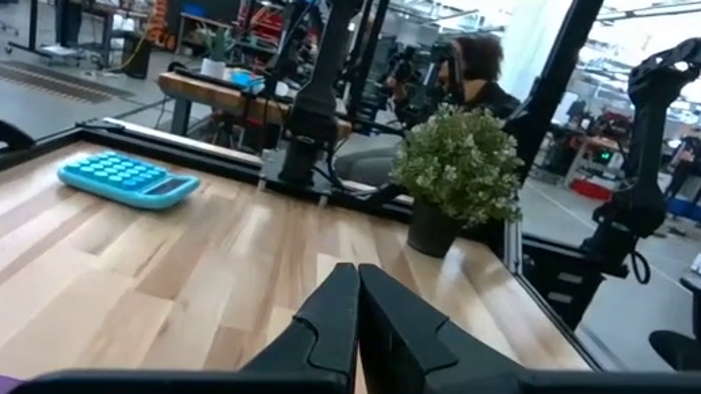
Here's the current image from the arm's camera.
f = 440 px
Work out how far the teal calculator at (x=128, y=180) is from the camera's viewpoint.
[A] 0.544 metres
[B] 0.366 metres
[A]
How big is the depth gap between the spot at (x=442, y=125) and the spot at (x=265, y=317)?
[A] 0.224 metres
[B] 0.478 metres
[C] 1.023 metres
[A]
Now determine: the spot at (x=125, y=321) or the spot at (x=445, y=298), which is farther from the camera?
[A] the spot at (x=445, y=298)
[B] the spot at (x=125, y=321)
[A]
Is the spot at (x=94, y=4) more in the foreground than the spot at (x=4, y=382)?
[A] No
[B] Yes
[A]
What's the z-distance of the spot at (x=96, y=178) from the camera?
[A] 0.898 metres
[B] 0.186 metres
[C] 0.531 metres
[D] 0.314 metres
[C]
In three-dimensional space, how far apart are the teal calculator at (x=128, y=180) and the spot at (x=4, y=382)?
[A] 0.328 metres
[B] 0.645 metres
[C] 0.167 metres
[D] 1.266 metres
[A]
Please determine how far apart the spot at (x=445, y=298) and the spot at (x=442, y=125) are.
[A] 0.240 metres
[B] 0.062 metres
[C] 0.153 metres
[D] 0.098 metres
[A]
